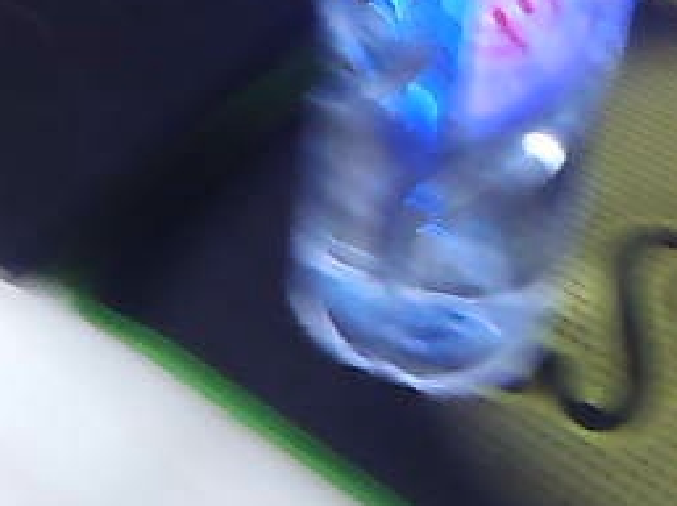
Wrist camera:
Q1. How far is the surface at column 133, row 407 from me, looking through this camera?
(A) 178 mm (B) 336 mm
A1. (B) 336 mm

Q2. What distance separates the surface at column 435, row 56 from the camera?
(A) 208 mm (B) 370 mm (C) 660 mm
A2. (A) 208 mm

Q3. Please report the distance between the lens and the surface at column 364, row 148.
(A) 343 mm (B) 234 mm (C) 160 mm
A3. (B) 234 mm

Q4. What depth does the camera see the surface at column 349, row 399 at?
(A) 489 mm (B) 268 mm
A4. (B) 268 mm

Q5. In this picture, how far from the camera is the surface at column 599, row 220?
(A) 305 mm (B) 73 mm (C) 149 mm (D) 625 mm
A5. (A) 305 mm

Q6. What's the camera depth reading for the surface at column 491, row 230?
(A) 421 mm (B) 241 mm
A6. (B) 241 mm

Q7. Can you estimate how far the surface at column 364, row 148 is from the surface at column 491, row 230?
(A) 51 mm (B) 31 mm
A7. (B) 31 mm

